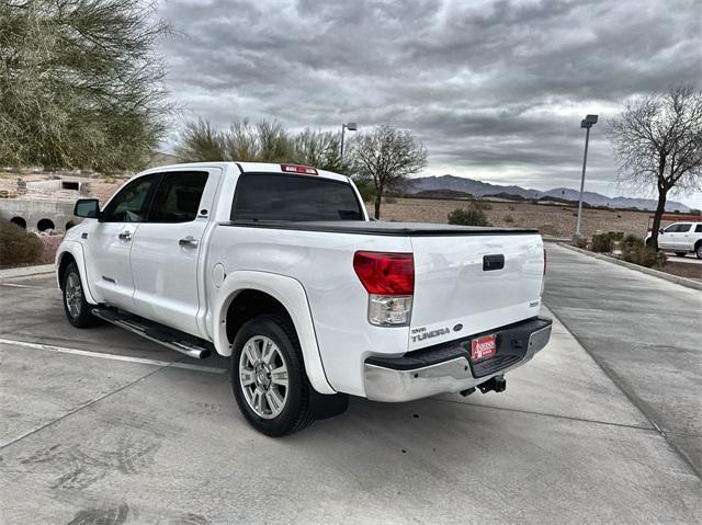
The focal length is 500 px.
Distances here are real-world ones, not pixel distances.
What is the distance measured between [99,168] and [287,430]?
38.9 ft

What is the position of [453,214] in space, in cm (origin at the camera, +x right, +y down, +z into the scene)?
(699, -329, 3388)

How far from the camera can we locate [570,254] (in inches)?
843

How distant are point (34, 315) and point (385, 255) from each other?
5976 millimetres

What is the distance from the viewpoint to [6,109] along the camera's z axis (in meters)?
9.09

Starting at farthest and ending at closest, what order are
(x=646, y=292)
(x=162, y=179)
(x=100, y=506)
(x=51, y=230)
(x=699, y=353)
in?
(x=51, y=230), (x=646, y=292), (x=699, y=353), (x=162, y=179), (x=100, y=506)

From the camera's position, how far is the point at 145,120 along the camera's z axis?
12234mm

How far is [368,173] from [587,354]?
27787mm

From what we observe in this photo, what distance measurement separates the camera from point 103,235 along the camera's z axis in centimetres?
518

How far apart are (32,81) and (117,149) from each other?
3.40 metres

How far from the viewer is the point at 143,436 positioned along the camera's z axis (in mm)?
3367

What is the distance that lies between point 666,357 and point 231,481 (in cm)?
534

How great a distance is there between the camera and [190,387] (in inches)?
169

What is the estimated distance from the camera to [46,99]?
9367 mm

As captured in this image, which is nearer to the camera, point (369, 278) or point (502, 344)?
point (369, 278)

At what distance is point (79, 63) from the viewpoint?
10.4 metres

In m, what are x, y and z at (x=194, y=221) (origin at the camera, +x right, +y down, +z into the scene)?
(-1.25, -0.32, 3.97)

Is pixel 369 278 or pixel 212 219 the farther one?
pixel 212 219

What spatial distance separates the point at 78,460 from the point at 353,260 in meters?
2.10

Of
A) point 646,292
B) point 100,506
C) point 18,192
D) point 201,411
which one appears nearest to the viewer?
point 100,506

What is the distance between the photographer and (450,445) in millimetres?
3447

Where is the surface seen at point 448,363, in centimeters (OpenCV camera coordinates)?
(55, 57, 282)
